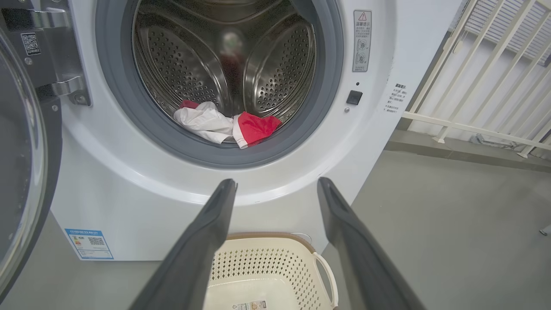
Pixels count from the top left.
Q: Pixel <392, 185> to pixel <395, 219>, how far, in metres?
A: ~0.286 m
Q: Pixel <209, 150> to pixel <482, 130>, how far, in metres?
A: ~2.110 m
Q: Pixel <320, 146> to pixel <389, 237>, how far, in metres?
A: ~0.662 m
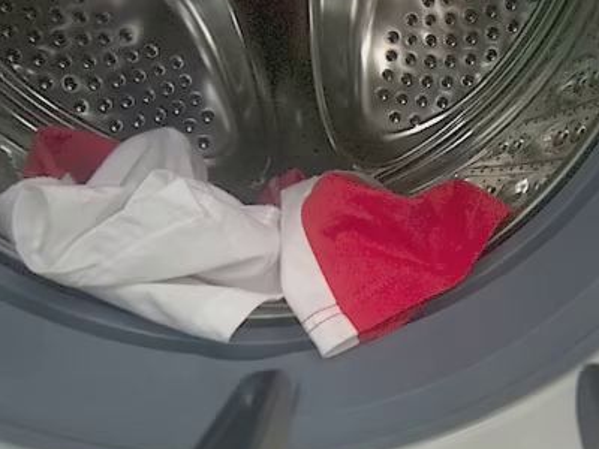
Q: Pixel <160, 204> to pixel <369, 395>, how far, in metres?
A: ~0.115 m
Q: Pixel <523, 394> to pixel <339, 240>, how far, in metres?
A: ~0.104 m
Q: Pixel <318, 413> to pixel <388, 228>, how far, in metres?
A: ~0.089 m
